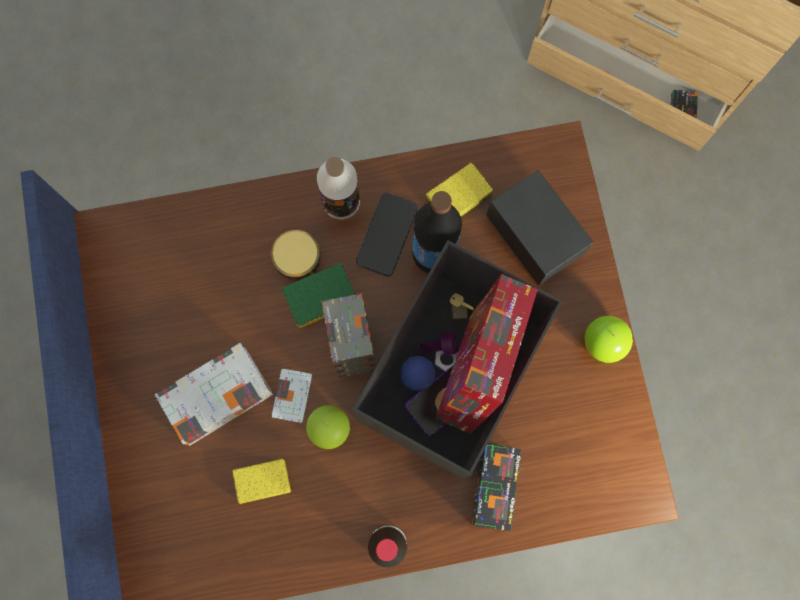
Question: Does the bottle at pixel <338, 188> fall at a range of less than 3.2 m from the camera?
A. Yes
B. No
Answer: A.

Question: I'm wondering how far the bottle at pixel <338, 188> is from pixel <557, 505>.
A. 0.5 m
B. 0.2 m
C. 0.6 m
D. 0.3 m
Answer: C.

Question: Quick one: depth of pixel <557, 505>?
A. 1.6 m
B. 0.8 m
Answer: A.

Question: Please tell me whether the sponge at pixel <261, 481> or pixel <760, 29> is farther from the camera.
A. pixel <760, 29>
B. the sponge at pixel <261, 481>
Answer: A.

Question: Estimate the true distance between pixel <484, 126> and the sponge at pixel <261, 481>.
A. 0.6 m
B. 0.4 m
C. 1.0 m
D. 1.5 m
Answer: D.

